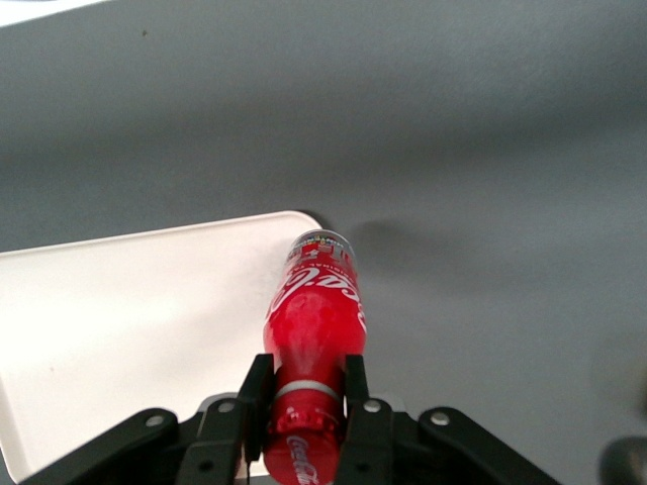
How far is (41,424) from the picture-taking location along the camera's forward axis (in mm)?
409

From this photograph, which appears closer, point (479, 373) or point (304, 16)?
point (304, 16)

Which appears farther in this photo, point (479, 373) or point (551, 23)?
point (479, 373)

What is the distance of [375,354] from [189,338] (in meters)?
0.18

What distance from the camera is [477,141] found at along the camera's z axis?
1.120ft

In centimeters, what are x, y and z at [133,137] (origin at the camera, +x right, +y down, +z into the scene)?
(-17.7, -9.5, 35.2)

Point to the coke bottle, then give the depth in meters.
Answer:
(312, 344), 0.156 meters

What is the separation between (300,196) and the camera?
35.5cm

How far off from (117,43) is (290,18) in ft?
0.50

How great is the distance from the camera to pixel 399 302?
37.0 cm

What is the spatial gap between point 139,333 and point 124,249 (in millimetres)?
86

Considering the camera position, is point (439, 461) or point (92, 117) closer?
point (439, 461)

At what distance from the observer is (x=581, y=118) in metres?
0.34

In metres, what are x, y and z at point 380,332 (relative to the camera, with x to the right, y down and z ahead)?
(0.050, 0.087, 0.376)

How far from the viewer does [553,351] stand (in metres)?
0.37

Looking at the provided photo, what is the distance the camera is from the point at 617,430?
385mm

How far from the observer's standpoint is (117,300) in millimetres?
380

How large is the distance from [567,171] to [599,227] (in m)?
0.06
